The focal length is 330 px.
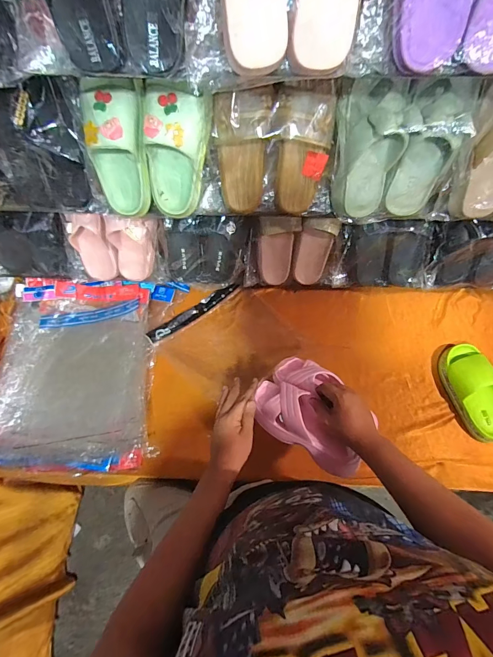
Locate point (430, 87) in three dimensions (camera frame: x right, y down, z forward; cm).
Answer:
(28.2, -36.8, 50.2)

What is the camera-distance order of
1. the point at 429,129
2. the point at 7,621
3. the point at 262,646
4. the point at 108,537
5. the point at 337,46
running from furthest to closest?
1. the point at 108,537
2. the point at 7,621
3. the point at 429,129
4. the point at 337,46
5. the point at 262,646

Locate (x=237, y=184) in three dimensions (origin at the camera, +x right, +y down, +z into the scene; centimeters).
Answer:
(-1.6, -26.4, 60.5)

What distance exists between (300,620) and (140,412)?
0.630 m

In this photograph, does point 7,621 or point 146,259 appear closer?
point 146,259

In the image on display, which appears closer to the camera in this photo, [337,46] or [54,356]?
[337,46]

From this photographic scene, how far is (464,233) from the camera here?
724 mm

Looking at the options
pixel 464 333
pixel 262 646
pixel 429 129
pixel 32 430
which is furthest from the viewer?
pixel 464 333

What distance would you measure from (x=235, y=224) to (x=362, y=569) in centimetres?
63.7

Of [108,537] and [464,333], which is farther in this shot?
[108,537]

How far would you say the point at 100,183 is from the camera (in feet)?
1.934

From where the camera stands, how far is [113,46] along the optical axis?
1.298 ft

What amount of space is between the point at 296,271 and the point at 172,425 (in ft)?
1.612

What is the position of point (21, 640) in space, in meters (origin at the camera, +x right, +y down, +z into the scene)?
(-0.703, 0.975, 1.025)

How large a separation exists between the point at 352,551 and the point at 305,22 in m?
0.539

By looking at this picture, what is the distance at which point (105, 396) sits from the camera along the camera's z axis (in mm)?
802

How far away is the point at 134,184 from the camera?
0.601 meters

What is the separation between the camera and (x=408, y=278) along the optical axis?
80.2 centimetres

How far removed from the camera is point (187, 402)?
2.698ft

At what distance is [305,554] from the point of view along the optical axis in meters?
0.275

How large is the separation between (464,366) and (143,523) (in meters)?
0.826

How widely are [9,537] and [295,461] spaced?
89.6cm

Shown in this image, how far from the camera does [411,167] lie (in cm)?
56.0
